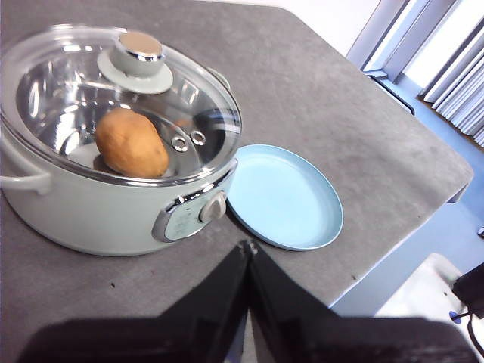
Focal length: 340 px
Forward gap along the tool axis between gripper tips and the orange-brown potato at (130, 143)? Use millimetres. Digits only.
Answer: 240
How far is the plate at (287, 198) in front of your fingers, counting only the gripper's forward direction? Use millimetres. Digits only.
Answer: 386
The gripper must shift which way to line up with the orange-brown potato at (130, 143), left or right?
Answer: left
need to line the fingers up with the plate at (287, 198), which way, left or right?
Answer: right
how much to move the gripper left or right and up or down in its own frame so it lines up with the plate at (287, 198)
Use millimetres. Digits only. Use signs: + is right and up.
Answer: 64, -144
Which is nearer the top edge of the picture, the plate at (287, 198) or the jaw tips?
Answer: the plate at (287, 198)
